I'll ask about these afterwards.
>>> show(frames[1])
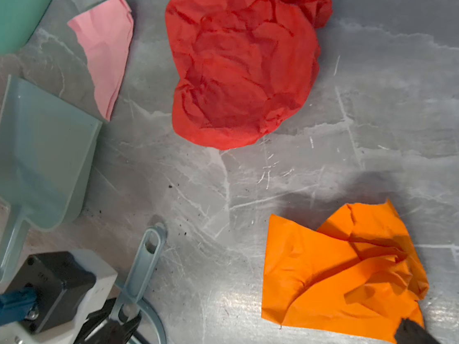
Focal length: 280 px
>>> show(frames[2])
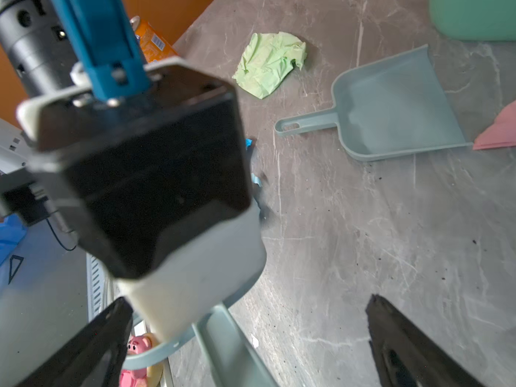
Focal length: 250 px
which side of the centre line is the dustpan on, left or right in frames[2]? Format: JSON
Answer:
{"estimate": "right"}
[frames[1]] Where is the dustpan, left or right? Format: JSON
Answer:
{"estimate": "left"}
